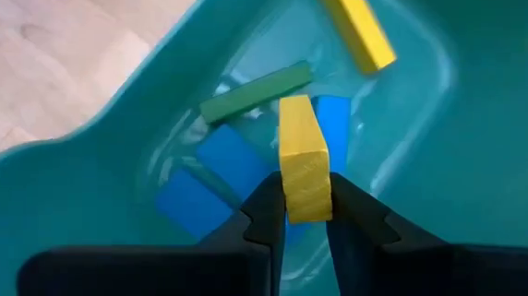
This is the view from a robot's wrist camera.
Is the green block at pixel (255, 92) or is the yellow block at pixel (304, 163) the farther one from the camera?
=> The green block sits farther back.
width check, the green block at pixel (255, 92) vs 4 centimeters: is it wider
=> No.
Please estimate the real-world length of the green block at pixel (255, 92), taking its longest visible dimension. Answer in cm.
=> 7.6 centimeters.
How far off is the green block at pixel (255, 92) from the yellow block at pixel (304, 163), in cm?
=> I'd say 11.6 centimeters.
